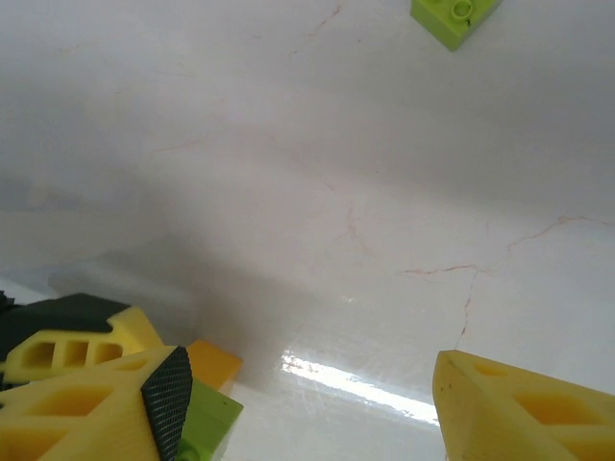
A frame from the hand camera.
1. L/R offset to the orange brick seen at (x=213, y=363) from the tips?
left: 5.5 centimetres
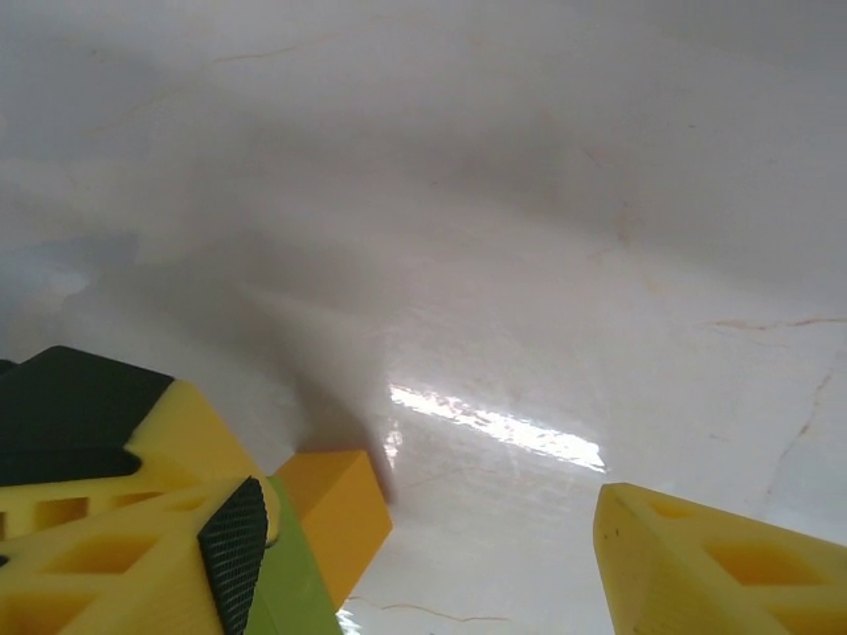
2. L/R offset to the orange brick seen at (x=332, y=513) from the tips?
left: 2.9 centimetres
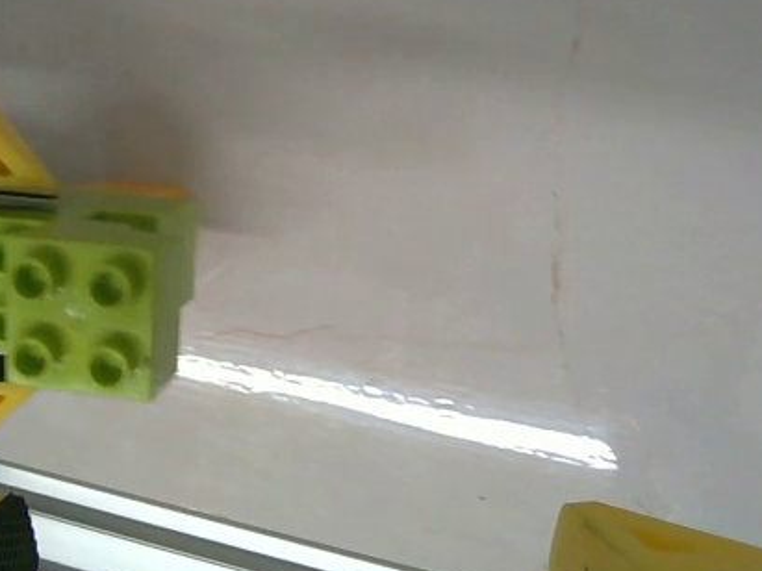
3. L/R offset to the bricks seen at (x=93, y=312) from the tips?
left: 4.0 centimetres
